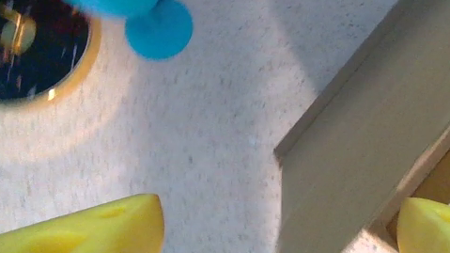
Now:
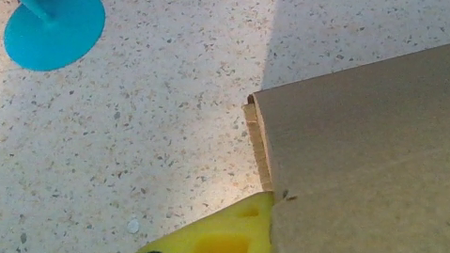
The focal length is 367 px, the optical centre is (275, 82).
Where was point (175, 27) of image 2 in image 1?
[241, 18]
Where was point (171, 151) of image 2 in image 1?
[261, 98]
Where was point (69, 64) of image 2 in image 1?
[178, 53]
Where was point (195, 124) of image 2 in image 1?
[272, 79]
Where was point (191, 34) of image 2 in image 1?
[253, 21]
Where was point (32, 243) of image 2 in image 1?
[196, 160]
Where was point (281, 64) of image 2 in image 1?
[316, 34]
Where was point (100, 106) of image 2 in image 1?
[209, 77]
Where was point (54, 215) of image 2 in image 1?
[203, 144]
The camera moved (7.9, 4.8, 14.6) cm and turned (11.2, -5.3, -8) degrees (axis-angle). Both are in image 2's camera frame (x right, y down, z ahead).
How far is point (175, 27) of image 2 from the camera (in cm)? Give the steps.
In image 1: (241, 18)
Lens distortion: small
Corrected for the turn = (241, 18) rotated by (-11.2, 5.3, 8) degrees = (279, 89)
Shift in x = 279 - 175 = 104 px
Pixels from centre = 279 - 275 = 4 px
Depth = (focal length * move right - pixels from centre * move ahead) / shift = (367 * 7.9 - 4 * 14.6) / 104 = (2899.3 - 58.4) / 104 = 2840.9 / 104 = 27.3 cm
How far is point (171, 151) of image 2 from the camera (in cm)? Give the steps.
In image 1: (261, 98)
Lens distortion: small
Corrected for the turn = (261, 98) rotated by (-11.2, 5.3, 8) degrees = (288, 171)
Shift in x = 288 - 171 = 117 px
Pixels from centre = 288 - 275 = 13 px
Depth = (focal length * move right - pixels from centre * move ahead) / shift = (367 * 7.9 - 13 * 14.6) / 117 = (2899.3 - 189.8) / 117 = 2709.5 / 117 = 23.2 cm
